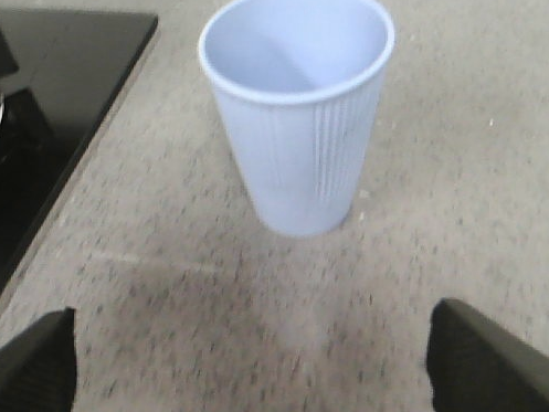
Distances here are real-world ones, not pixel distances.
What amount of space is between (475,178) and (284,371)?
156 millimetres

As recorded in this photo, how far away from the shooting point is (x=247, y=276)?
281mm

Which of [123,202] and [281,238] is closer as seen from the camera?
[281,238]

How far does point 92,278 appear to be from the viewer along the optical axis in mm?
287

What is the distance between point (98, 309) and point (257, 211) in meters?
0.097

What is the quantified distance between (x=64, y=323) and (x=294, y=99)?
12.4 cm

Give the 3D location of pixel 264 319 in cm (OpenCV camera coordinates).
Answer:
(-0.5, 5.6, 26.5)

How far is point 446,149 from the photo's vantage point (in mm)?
328

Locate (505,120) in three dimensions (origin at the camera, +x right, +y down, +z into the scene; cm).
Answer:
(14.2, -5.2, 33.9)

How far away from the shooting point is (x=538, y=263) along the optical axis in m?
0.275

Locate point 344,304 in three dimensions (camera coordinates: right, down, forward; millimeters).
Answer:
(34, 48, 267)

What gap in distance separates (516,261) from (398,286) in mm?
60

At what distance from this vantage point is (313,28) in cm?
26.1

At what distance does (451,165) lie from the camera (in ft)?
1.049

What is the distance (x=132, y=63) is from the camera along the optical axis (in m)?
0.403

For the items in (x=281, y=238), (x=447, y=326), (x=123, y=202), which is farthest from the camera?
(x=123, y=202)

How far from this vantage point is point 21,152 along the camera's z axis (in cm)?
34.3

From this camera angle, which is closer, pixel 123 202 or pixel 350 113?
pixel 350 113

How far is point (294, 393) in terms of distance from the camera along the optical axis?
0.241 metres

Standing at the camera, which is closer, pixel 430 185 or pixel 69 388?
pixel 69 388

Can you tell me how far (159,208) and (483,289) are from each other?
0.179 m

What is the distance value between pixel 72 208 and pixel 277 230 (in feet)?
0.413

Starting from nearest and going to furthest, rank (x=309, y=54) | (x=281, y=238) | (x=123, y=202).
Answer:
(x=309, y=54), (x=281, y=238), (x=123, y=202)
